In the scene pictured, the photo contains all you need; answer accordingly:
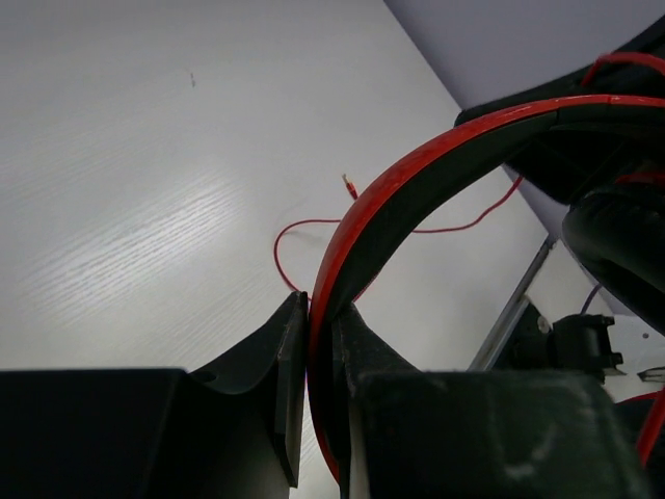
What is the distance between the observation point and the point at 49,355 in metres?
0.326

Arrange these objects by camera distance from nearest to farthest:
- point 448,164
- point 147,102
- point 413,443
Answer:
point 413,443, point 448,164, point 147,102

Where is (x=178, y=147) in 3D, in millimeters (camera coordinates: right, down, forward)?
(-172, -118, 441)

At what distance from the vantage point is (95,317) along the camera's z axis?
1.151ft

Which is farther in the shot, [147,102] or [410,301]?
[410,301]

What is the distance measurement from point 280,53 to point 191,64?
0.136 metres

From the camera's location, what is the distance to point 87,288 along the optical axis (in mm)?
355

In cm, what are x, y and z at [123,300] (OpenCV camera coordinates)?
(-19.3, 4.1, 36.7)

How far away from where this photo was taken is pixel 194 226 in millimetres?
424

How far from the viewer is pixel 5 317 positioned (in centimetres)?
31.9

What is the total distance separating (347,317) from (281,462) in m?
0.045

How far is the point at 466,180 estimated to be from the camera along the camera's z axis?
117 mm

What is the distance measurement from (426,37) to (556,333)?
56.2 centimetres

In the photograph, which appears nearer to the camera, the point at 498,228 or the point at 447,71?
the point at 498,228

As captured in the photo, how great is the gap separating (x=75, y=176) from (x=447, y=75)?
0.647 m

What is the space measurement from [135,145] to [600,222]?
42.1 centimetres

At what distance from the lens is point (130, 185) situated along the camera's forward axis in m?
0.402

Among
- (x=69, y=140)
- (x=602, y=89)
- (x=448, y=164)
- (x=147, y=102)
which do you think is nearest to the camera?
(x=448, y=164)

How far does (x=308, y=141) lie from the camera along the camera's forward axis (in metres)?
0.541

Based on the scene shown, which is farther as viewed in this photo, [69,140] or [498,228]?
[498,228]

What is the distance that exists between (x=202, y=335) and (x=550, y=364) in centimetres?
45.1

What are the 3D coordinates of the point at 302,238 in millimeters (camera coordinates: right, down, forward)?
(-39, -20, 489)

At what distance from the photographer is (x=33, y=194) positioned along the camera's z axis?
13.99 inches
